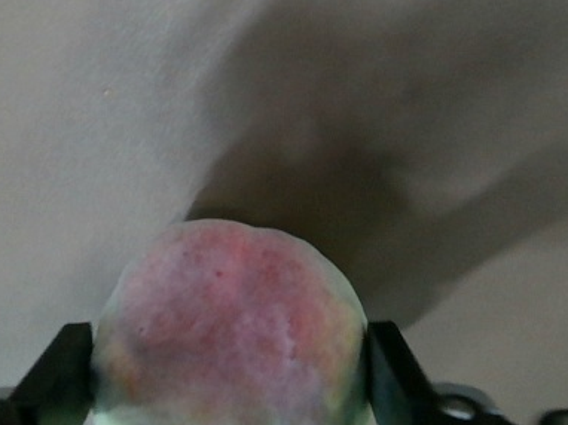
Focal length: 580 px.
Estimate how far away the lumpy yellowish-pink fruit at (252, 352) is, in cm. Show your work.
Actual size ≈ 6.4 cm
Endpoints: (94, 352), (362, 352)
Size in pixels = 362 - 94 = 268 px
Depth = focal length × actual size / size in pixels = 580 × 6.4 / 268 = 13.9 cm
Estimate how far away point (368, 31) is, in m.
0.144
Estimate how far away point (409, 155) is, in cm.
15.5
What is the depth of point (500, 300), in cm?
16.9
